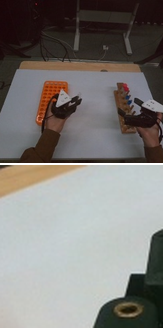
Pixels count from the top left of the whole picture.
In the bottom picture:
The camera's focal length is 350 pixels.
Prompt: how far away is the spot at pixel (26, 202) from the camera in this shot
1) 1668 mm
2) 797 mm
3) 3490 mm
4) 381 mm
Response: 4) 381 mm

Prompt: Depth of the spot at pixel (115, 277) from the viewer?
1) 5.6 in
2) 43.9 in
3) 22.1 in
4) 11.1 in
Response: 4) 11.1 in

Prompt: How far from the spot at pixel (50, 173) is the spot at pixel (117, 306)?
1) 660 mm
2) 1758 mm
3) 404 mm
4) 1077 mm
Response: 3) 404 mm

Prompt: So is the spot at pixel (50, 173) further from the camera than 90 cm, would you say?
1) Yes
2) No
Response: 2) No

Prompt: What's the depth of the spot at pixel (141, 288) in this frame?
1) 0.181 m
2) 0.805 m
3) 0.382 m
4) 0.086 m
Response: 4) 0.086 m

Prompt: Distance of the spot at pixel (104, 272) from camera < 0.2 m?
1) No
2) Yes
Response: 1) No

